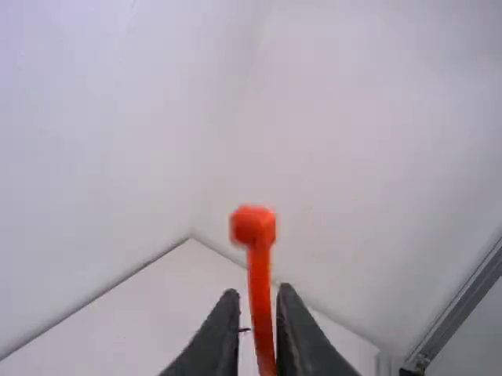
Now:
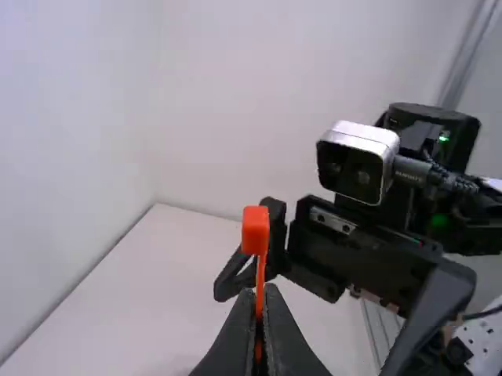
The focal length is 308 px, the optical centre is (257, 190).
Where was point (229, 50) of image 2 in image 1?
[303, 114]
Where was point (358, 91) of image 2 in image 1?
[424, 184]
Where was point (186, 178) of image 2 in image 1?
[226, 222]
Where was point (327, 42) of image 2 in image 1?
[402, 129]
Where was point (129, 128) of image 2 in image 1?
[189, 161]
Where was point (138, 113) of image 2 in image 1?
[201, 150]
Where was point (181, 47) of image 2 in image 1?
[259, 100]
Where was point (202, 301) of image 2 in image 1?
hidden
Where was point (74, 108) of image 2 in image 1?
[147, 134]
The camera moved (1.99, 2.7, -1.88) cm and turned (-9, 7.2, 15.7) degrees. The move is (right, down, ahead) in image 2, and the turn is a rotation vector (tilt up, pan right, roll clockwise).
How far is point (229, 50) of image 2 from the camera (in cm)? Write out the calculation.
Same point in image 1: (303, 114)
Lens distortion: small
Without the rotation = (303, 114) rotated by (9, -7.2, -15.7) degrees = (236, 56)
Shift in x = 236 - 229 = 7 px, too small to triangulate
Depth ≈ 83.1 cm
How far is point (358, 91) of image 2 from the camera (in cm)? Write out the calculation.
Same point in image 1: (424, 184)
Lens distortion: small
Without the rotation = (424, 184) rotated by (9, -7.2, -15.7) degrees = (367, 98)
Shift in x = 367 - 358 = 9 px, too small to triangulate
Depth ≈ 83.3 cm
